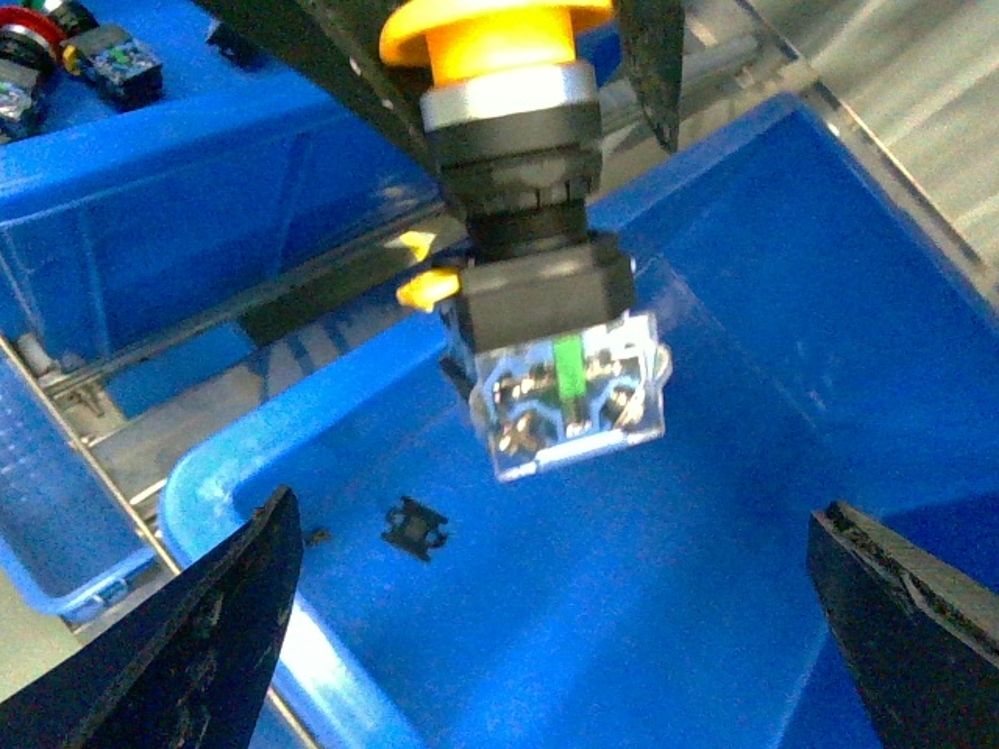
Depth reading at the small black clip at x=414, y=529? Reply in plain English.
Looks like 35.6 centimeters.
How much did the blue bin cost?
Can't tell from the photo.
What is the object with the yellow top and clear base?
It looks like an electrical push-button or switch with a contact block at its base.
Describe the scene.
A dark gripper holds a switch-like part with a yellow top above a blue plastic bin. A small black piece lies in the bin, and more parts sit in another blue container at the upper left.
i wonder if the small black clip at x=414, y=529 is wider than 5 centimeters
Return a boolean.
False
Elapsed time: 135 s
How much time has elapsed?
The elapsed time is 135 seconds.
